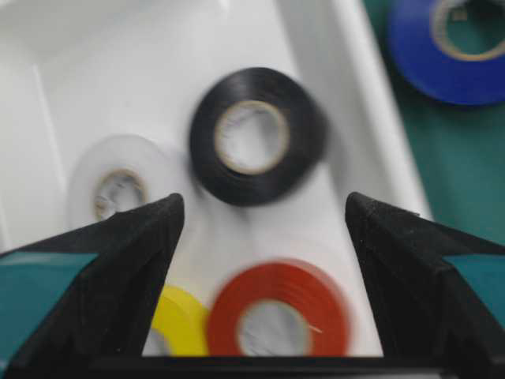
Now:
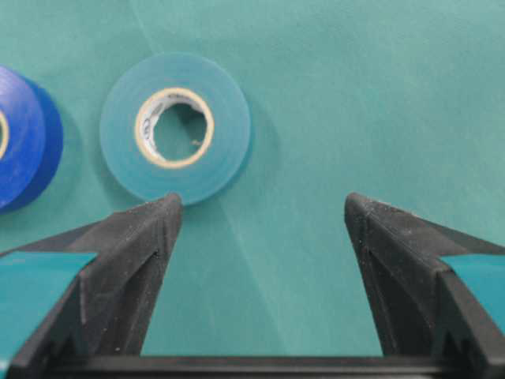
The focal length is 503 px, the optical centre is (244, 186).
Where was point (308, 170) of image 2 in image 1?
out of view
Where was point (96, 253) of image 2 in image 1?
on the gripper
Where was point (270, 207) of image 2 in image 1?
out of view
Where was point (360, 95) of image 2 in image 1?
out of view
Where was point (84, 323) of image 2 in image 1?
on the gripper
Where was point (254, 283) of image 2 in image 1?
out of view
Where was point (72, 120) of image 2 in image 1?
out of view
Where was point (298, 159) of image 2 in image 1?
out of view
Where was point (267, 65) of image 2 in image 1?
out of view
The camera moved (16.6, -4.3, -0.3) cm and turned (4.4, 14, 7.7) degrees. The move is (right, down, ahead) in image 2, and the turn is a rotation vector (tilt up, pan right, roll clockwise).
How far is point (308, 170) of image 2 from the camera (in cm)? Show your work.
Same point in image 1: out of view, so can't triangulate
Depth ≈ 24.2 cm
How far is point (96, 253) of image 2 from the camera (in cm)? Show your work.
Same point in image 1: it moves with the camera, so can't triangulate
Depth ≈ 10.6 cm
